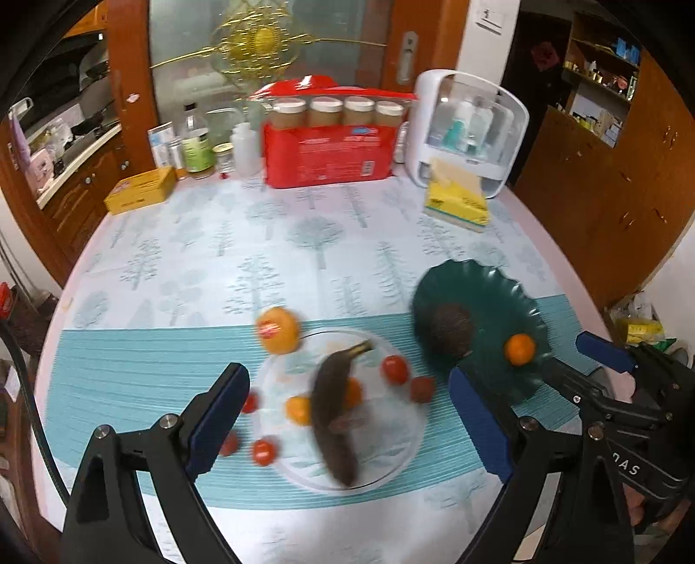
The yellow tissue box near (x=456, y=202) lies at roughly forty-seven centimetres from the camera.
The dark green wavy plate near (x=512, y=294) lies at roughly thirty-eight centimetres from the camera.
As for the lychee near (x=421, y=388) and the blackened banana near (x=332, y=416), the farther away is the lychee.
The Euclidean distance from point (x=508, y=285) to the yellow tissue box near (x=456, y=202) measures nineteen centimetres.
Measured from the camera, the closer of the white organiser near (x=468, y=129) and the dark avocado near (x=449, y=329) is the dark avocado.
